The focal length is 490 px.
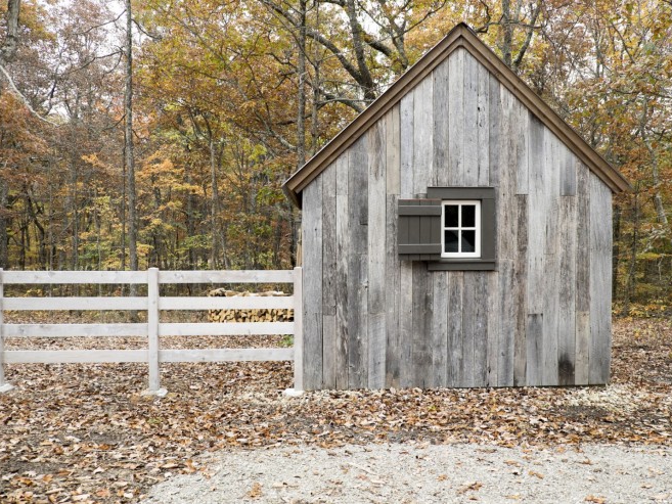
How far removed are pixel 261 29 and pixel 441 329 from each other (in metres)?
10.1

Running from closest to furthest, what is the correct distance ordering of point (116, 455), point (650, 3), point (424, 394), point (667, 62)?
point (116, 455)
point (424, 394)
point (667, 62)
point (650, 3)

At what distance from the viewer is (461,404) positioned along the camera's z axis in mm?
6171

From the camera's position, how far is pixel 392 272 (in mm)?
6724

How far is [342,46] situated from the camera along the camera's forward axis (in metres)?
13.7

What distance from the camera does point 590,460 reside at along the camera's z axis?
452cm

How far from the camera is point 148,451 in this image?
4.67 m

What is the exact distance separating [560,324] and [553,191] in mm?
1850

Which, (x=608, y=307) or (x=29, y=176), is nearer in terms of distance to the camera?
(x=608, y=307)

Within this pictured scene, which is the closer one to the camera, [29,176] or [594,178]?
[594,178]

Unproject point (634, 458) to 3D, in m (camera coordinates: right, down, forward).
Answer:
(2.77, 1.92, 4.60)

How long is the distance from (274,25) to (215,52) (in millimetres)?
2372

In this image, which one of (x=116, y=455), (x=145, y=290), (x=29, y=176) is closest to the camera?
(x=116, y=455)

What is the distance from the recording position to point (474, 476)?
414 cm

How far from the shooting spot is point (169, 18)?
13168mm

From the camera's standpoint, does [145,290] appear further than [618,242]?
Yes

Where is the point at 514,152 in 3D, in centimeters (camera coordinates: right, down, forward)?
(248, -137, 683)

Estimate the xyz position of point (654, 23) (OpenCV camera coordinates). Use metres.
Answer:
(5.21, -3.75, 8.11)

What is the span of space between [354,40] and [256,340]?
776cm

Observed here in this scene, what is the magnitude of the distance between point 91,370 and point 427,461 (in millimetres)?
6005

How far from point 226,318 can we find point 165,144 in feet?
32.8

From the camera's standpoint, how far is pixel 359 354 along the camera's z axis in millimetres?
6700

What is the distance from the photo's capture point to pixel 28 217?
1966 cm
